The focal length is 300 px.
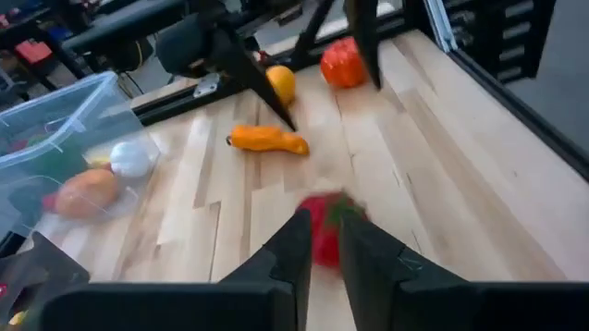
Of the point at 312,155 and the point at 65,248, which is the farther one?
the point at 65,248

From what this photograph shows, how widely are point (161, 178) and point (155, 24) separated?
57.7cm

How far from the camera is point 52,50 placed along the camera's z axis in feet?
11.90

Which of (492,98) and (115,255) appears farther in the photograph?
(115,255)

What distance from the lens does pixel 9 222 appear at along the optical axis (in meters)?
0.44

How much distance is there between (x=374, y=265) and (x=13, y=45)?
4.56 meters

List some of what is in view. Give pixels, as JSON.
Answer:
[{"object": "yellow-orange round fruit", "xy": [281, 84]}]

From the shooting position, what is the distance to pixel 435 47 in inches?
18.81

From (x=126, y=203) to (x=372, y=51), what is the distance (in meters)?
0.41

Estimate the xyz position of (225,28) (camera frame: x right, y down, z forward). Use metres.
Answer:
(-0.048, -0.095, 0.207)

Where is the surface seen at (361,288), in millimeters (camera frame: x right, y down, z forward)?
(17, 32, 78)

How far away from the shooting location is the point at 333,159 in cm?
37.7

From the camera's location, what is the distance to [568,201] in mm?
247

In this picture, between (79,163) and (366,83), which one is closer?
(79,163)

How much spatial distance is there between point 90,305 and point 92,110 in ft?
1.43

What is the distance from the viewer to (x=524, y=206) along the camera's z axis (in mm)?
255

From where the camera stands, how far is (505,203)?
10.35 inches

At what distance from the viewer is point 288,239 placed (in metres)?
0.08
